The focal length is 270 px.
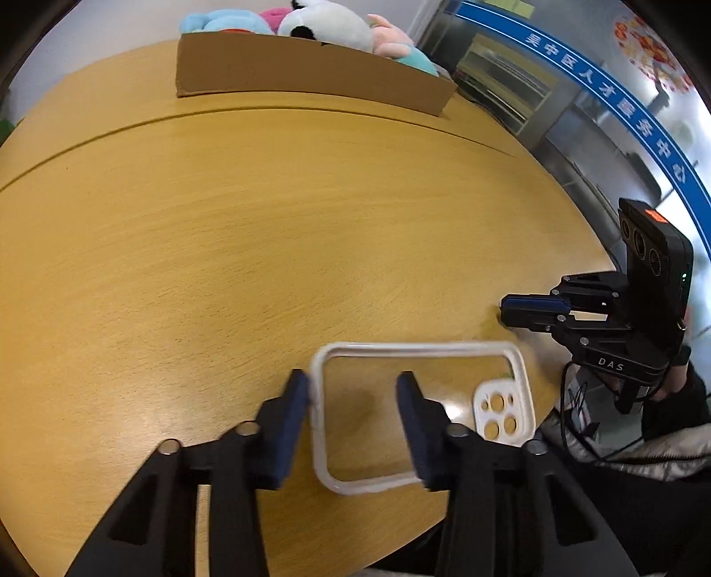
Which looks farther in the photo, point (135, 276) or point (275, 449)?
point (135, 276)

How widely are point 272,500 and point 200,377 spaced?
0.06 metres

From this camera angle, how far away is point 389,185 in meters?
0.21

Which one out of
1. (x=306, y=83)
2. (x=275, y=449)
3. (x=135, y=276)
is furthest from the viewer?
(x=306, y=83)

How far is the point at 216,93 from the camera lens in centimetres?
21.6

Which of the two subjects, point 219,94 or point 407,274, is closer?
point 407,274

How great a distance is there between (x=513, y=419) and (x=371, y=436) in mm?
105

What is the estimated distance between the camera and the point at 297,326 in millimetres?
133

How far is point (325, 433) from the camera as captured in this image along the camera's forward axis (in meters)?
0.11

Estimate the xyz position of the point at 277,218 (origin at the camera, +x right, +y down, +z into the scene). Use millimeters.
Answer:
(-46, -55, 160)

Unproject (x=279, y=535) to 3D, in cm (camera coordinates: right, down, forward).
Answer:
(-3.1, 9.8, 8.3)

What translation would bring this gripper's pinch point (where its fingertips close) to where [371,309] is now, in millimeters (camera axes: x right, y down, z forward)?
(11, -33, 21)

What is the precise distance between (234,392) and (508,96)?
3.600 ft

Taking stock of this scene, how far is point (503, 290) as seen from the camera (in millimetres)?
203

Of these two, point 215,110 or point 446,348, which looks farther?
point 215,110

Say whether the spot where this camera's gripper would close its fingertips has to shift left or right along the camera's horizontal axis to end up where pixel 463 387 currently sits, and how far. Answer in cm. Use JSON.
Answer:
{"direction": "right", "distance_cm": 6.6}

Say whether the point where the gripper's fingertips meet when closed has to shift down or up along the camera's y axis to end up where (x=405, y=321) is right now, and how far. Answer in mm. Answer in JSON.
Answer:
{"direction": "up", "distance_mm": 26}

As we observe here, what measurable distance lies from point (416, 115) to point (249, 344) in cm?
42.0

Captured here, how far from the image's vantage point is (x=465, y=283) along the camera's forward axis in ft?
0.62

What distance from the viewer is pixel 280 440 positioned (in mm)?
74

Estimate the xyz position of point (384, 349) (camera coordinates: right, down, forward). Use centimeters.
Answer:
(1.7, 2.3, 14.1)

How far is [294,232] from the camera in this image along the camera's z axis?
0.16 m

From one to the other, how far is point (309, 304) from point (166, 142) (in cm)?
19.5

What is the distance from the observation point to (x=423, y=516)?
10.4cm

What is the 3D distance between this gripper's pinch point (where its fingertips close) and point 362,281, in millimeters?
56

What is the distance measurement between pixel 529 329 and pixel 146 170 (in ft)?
1.04

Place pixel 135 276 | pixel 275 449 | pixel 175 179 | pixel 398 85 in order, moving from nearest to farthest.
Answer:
pixel 275 449
pixel 135 276
pixel 175 179
pixel 398 85
